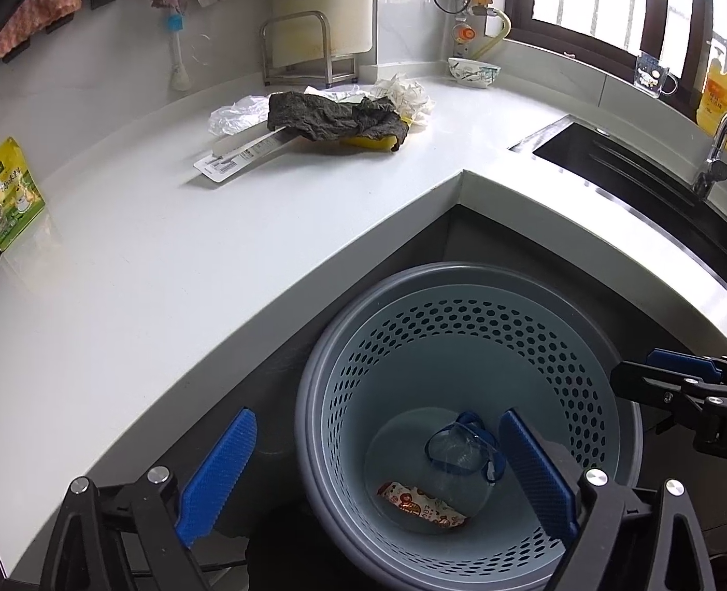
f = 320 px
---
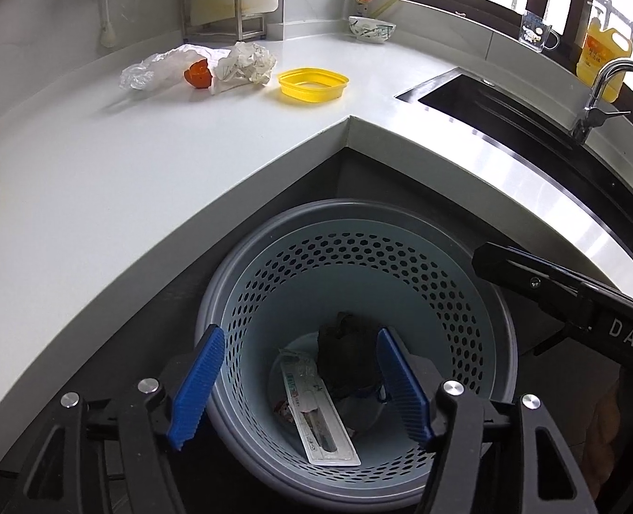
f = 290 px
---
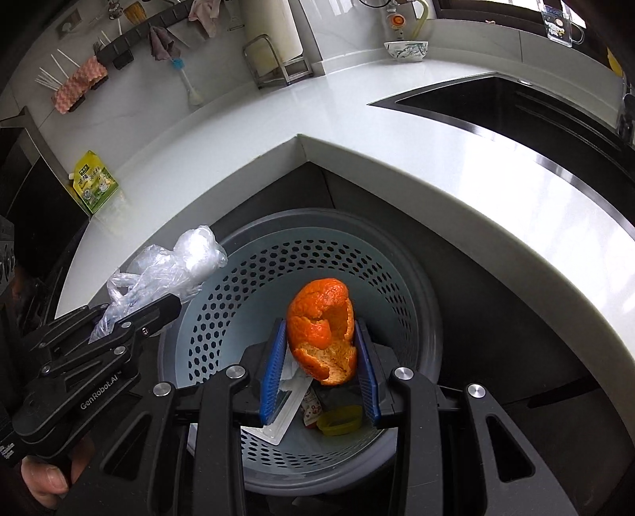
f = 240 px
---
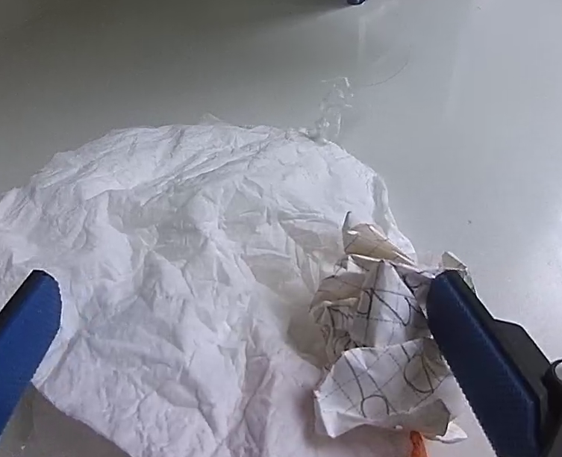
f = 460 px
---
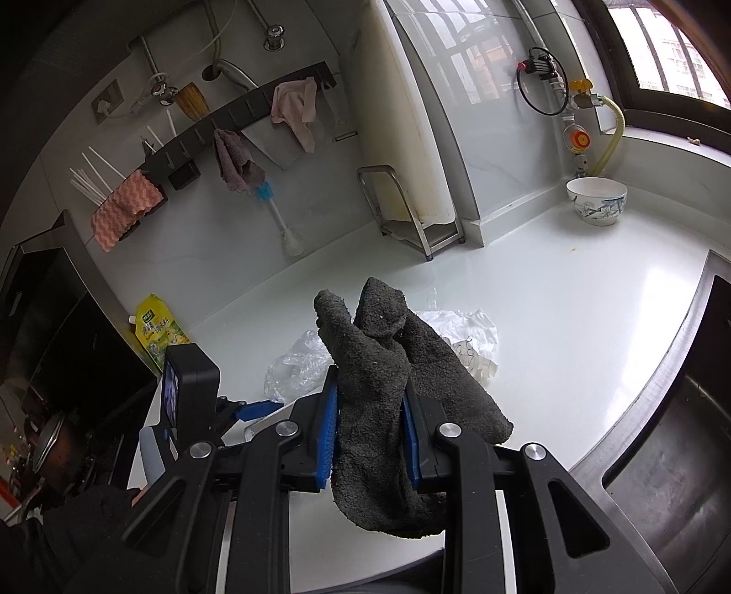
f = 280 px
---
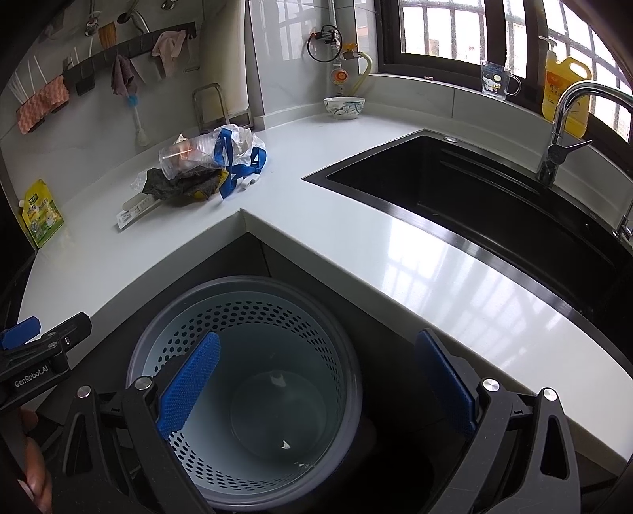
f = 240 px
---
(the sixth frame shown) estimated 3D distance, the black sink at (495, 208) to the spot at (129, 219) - 0.73 m
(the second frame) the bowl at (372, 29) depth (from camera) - 0.50 m
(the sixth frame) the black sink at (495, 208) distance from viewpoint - 0.44 m
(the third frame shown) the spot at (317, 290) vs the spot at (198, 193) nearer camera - The spot at (317, 290)
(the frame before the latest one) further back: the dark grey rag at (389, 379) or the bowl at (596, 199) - The bowl
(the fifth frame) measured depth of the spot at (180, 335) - 0.58 m
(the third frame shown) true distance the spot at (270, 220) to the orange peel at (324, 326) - 0.18 m
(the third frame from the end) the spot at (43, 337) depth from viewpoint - 0.10 m
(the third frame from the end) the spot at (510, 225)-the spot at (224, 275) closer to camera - The spot at (224, 275)
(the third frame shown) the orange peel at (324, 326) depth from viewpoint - 0.11 m
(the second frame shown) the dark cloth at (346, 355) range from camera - 0.38 m
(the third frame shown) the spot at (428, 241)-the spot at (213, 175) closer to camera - The spot at (428, 241)
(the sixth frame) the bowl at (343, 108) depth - 0.54 m
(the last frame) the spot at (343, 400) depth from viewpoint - 0.20 m
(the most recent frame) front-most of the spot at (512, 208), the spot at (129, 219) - The spot at (129, 219)
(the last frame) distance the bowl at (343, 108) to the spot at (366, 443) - 0.79 m
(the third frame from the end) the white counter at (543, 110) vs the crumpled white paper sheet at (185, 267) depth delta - 0.07 m
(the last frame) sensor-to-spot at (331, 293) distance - 0.26 m
